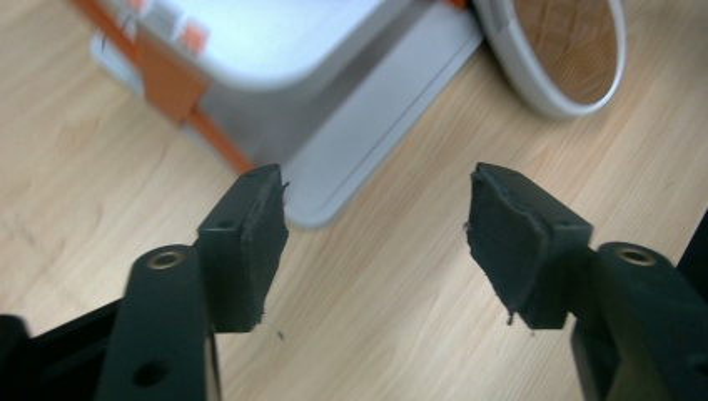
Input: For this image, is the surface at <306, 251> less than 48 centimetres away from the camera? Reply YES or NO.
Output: YES
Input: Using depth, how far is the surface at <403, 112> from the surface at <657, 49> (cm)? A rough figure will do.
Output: 25 centimetres
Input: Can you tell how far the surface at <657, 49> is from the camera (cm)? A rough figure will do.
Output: 33 centimetres
